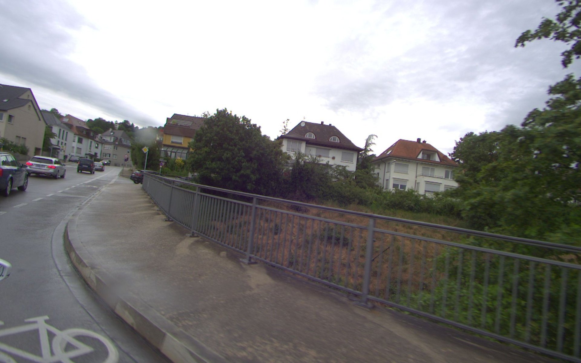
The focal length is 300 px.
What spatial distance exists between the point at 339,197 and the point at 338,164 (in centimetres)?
2297

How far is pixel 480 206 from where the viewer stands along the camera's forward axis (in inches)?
206

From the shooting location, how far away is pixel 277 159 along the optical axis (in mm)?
34211

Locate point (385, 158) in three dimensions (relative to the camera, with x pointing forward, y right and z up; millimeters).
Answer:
(58898, 18599, 5944)

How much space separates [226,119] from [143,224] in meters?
23.0

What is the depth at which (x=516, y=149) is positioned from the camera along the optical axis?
582 cm

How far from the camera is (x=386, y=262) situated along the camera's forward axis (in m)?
28.5

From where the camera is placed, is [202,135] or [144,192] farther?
[202,135]

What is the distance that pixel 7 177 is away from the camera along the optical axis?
975cm

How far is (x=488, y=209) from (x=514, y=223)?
442 millimetres

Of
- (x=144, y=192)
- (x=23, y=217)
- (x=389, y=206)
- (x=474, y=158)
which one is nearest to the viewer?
(x=23, y=217)

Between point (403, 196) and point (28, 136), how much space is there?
202 ft

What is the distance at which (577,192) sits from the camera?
5.23 m

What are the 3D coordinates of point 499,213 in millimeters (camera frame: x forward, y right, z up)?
(5827, 4057, -445)

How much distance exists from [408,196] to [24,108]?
203 ft

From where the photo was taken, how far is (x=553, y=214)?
475cm

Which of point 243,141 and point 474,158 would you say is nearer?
point 243,141

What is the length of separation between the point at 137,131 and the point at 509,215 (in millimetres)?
65133

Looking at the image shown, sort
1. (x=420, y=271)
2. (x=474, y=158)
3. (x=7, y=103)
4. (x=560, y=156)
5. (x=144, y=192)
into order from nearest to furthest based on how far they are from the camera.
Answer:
(x=560, y=156) → (x=144, y=192) → (x=420, y=271) → (x=474, y=158) → (x=7, y=103)

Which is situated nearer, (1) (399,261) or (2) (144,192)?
(2) (144,192)

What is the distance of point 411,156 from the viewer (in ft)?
196

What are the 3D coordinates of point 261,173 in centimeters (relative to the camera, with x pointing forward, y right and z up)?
(2950, -296, 149)

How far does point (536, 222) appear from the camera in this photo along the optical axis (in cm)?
520
